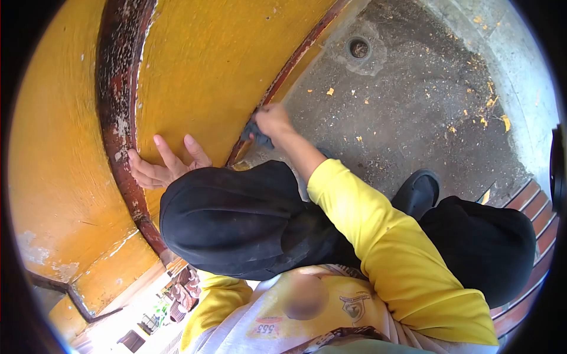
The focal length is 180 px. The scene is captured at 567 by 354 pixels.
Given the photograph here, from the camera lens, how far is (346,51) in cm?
34.9

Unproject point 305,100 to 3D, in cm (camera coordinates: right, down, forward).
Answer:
(4.9, -18.2, 44.5)

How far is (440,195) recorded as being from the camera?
35.0 cm

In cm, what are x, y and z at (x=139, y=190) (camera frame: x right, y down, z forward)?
(-27.1, 3.7, 25.2)

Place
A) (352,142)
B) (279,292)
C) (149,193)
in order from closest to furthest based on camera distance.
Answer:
1. (279,292)
2. (149,193)
3. (352,142)

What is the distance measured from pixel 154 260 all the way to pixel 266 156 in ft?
1.50

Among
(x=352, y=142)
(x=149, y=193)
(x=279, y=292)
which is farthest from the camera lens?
(x=352, y=142)

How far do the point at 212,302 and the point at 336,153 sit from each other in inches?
17.64

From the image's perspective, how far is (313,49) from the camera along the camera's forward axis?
31.5 centimetres

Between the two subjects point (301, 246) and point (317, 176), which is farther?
point (317, 176)

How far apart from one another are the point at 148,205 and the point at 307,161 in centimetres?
32.7

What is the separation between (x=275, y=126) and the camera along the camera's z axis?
0.34m

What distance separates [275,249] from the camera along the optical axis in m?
0.19

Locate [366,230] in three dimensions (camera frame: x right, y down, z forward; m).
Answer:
(0.118, 0.089, 0.242)

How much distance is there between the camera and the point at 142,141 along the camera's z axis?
169mm

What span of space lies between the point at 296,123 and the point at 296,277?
1.250 feet

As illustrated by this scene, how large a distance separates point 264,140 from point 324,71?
0.23 m

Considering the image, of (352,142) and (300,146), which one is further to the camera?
(352,142)

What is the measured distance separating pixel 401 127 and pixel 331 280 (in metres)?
0.36

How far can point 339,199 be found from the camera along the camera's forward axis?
26.9cm

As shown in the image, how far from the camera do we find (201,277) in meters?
0.31

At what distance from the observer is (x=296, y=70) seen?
0.35 metres
